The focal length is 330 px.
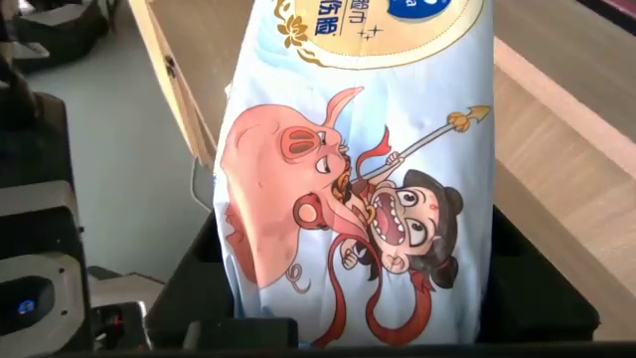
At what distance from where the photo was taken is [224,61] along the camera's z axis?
2.433ft

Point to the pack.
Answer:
[358,169]

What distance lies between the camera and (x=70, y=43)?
164.5cm

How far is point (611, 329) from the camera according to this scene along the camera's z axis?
19.80 inches

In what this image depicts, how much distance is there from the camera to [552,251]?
0.54m

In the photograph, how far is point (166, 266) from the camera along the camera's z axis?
1.18 meters

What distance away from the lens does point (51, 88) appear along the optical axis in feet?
5.09

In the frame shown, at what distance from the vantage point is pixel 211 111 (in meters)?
0.65

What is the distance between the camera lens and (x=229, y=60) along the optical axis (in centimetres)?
74.4
